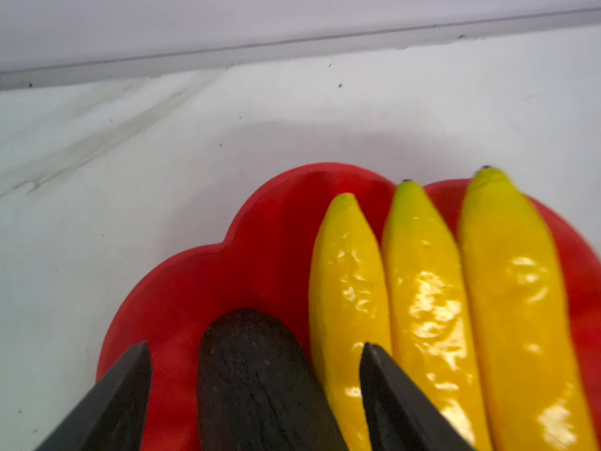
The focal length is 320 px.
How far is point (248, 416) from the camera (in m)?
0.115
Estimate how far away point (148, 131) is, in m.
0.225
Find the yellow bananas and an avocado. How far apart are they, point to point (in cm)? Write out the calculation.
Yellow bananas: pixel (424, 286), depth ≈ 12.5 cm
Avocado: pixel (254, 389), depth ≈ 11.9 cm
Offset in the image plane ≈ 7.5 cm
Depth offset = 12.5 − 11.9 = 0.6 cm
Total distance = √(offset in the image plane² + depth offset²) = √(7.5² + 0.6²) = 7.5 cm
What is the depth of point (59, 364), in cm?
18.2
